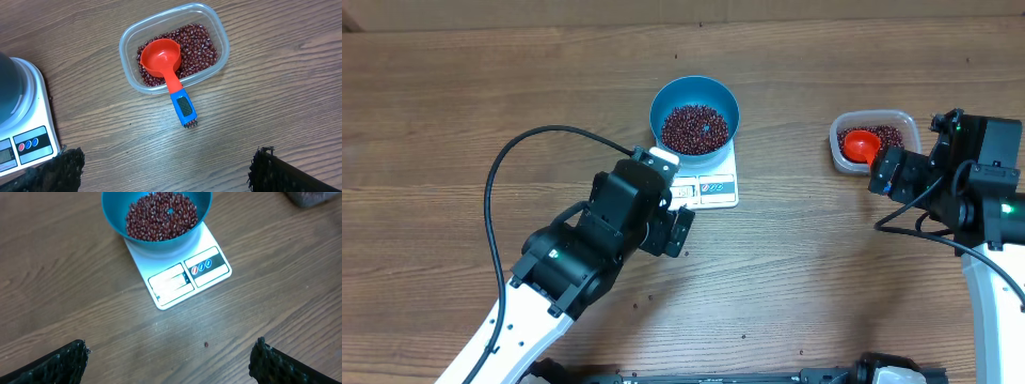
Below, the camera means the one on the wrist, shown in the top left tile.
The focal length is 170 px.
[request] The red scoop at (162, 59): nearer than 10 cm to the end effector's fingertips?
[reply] No.
